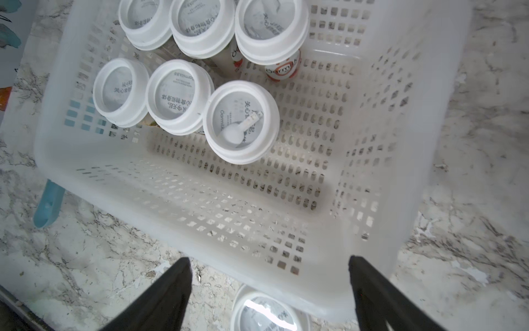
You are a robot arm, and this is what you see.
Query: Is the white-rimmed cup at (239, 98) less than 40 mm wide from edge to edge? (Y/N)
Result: N
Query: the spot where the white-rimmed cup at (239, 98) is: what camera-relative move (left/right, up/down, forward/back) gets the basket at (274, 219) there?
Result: left by 33 mm, then up by 113 mm, then back by 35 mm
